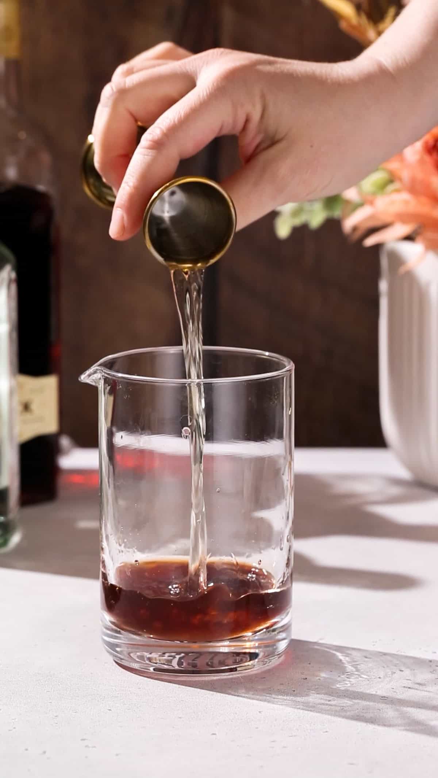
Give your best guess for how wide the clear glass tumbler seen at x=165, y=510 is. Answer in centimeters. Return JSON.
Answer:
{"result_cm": 8.6}
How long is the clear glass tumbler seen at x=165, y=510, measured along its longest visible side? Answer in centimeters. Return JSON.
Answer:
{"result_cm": 14.7}
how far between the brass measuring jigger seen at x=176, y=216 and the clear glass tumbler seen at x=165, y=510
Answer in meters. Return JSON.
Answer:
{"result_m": 0.136}
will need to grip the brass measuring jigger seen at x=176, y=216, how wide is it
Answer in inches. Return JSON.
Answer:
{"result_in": 1.7}
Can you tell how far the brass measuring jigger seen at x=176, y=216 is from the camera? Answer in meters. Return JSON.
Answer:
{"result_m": 0.735}
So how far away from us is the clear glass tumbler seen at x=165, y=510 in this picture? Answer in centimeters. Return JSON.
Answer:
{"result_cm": 72.5}
